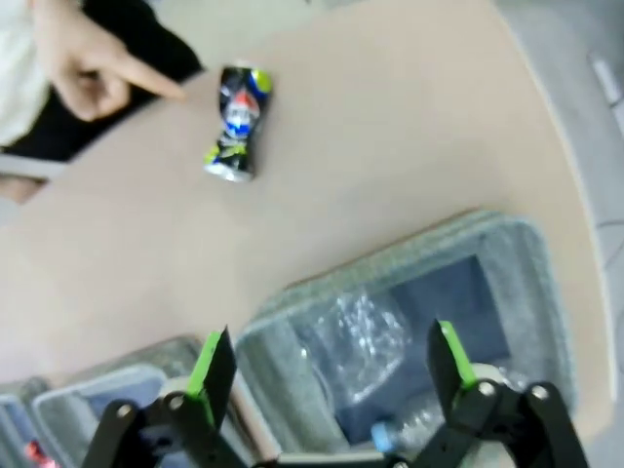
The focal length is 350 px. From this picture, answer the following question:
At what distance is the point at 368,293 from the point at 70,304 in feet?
1.384

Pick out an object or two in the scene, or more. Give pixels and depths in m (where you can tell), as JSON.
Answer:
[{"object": "dark blue-black can", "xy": [235, 121], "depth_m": 0.326}, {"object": "clear plastic cup", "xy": [366, 336]}]

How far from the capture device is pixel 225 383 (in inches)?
4.77

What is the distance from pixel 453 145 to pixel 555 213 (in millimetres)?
132

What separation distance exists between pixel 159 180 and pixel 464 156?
339mm

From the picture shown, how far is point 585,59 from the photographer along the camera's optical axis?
37.53 inches

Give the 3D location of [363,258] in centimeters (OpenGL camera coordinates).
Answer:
(5.1, -1.5, -34.3)

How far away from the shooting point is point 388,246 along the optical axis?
0.350 m

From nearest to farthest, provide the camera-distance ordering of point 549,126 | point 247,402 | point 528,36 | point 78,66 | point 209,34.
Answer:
point 78,66 < point 549,126 < point 247,402 < point 528,36 < point 209,34

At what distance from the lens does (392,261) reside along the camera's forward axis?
27.9 cm

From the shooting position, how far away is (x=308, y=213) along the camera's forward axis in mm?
363

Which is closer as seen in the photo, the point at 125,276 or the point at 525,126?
the point at 525,126

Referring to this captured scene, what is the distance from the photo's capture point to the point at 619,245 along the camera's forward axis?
991 mm

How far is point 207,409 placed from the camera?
9.4 centimetres

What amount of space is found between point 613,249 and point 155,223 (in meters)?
1.467

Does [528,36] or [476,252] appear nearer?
[476,252]

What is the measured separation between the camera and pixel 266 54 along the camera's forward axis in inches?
14.16

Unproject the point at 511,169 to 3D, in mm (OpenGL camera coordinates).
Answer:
(206, 76, -321)
